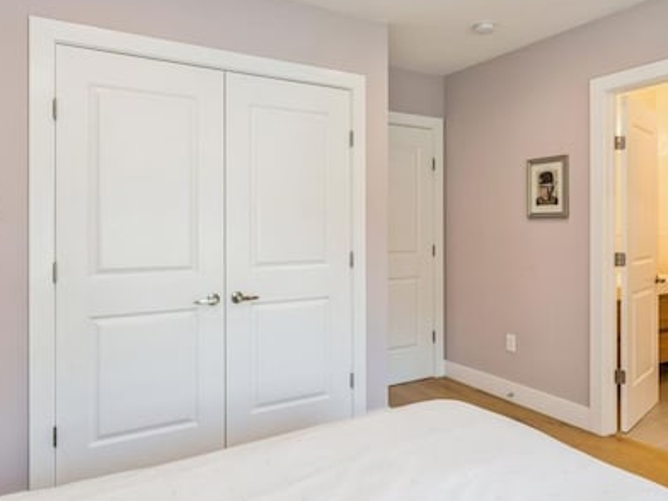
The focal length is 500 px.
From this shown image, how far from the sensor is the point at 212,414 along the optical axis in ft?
8.74

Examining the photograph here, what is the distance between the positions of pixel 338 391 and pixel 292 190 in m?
1.19

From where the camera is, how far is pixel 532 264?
3.39 meters

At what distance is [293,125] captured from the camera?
281cm

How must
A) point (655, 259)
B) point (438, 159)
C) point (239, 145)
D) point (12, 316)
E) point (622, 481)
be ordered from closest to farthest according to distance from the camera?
point (622, 481) < point (12, 316) < point (239, 145) < point (655, 259) < point (438, 159)

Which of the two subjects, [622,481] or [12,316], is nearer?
[622,481]

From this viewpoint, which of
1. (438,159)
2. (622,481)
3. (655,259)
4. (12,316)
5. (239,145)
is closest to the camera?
(622,481)

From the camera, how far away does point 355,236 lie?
9.85ft

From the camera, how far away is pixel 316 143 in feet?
9.45

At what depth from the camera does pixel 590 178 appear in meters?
2.94

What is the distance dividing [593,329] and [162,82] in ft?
9.08

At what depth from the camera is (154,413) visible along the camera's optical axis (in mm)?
2546

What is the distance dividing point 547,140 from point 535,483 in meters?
2.57

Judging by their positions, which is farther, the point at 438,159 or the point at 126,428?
the point at 438,159

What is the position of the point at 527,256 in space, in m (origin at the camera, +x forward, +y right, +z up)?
(3.43, 1.37, -0.04)

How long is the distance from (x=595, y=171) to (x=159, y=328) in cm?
259

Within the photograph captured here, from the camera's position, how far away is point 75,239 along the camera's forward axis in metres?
2.37

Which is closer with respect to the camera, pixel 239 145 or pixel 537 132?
pixel 239 145

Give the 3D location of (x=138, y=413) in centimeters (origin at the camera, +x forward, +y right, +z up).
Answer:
(252, -91, -76)

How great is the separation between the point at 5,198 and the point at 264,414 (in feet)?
5.20

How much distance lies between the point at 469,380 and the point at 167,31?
318 centimetres

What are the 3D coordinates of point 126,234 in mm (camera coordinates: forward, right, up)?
(2462, -951, 80)

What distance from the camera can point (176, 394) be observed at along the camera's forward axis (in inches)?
102
